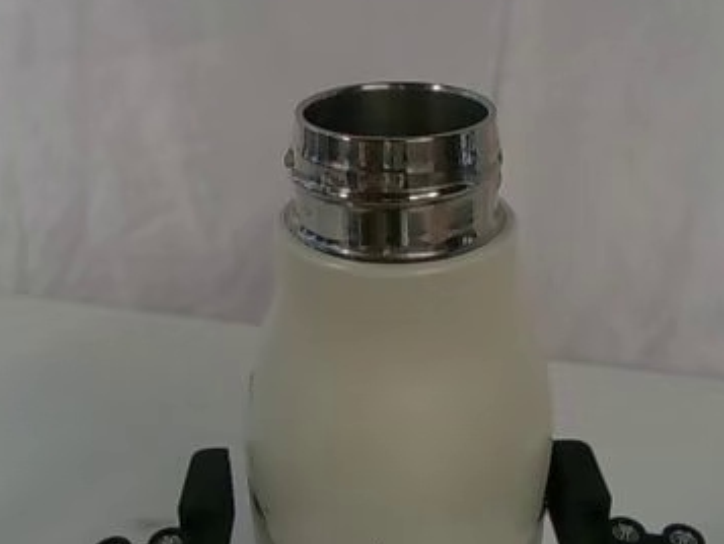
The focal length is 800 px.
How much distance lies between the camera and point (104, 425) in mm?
419

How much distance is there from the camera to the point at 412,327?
0.457ft

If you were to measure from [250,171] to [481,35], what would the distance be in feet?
0.578

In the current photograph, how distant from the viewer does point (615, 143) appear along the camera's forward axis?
456 millimetres

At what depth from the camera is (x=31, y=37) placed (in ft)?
1.698

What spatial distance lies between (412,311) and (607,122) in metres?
0.352

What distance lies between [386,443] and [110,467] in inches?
11.20

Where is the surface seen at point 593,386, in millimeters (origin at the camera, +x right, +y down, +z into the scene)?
(124, 61, 435)

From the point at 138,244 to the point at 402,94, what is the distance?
1.482 feet

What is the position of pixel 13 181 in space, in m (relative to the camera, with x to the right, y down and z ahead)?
(-0.254, -0.066, 0.576)

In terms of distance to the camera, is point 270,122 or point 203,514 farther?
point 270,122

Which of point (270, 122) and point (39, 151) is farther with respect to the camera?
point (39, 151)

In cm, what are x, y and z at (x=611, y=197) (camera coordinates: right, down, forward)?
(14.8, -4.4, 47.2)

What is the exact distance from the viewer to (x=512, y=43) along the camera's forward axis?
442mm

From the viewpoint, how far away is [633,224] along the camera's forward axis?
1.564ft

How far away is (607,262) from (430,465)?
375 mm

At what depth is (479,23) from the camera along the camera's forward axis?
44.2cm

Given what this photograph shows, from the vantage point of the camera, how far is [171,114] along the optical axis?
1.701 ft

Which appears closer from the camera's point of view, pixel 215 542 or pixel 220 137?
pixel 215 542

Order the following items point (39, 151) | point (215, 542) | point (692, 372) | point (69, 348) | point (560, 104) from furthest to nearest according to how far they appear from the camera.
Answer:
point (39, 151), point (692, 372), point (69, 348), point (560, 104), point (215, 542)

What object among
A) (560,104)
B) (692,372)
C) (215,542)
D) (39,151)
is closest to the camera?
(215,542)

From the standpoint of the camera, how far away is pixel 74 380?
45.3cm

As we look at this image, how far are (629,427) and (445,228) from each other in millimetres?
308
